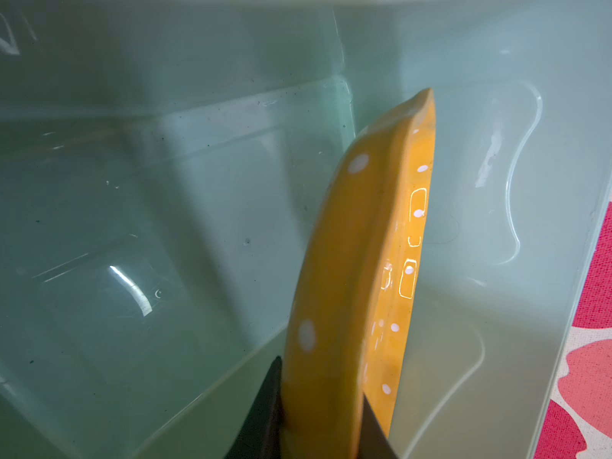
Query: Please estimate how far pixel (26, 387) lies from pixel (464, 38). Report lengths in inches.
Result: approximately 13.1 inches
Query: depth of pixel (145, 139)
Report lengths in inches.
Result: approximately 6.2 inches
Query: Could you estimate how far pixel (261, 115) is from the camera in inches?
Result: approximately 7.9 inches
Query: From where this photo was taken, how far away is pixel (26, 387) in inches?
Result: approximately 5.9 inches
